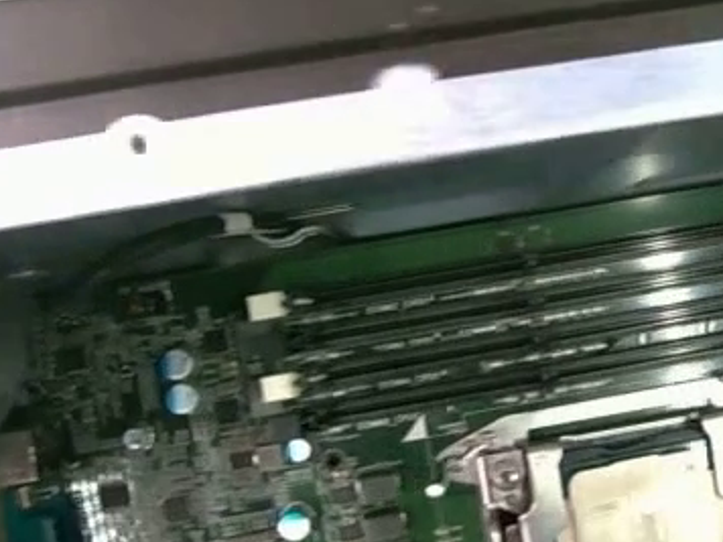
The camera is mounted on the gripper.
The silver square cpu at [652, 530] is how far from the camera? The camera is 20.7 cm from the silver square cpu at [652, 530].
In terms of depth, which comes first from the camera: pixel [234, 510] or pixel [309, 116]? Pixel [309, 116], I think.
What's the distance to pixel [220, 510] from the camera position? It's about 21.7 cm away.
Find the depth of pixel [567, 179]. It's roughly 19.3 cm from the lens.
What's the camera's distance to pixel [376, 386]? Approximately 21.8 cm.
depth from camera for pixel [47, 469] It's 20.7 cm away.
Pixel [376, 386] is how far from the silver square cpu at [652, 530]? Close to 8.4 cm.
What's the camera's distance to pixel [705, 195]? Roughly 22.0 cm.
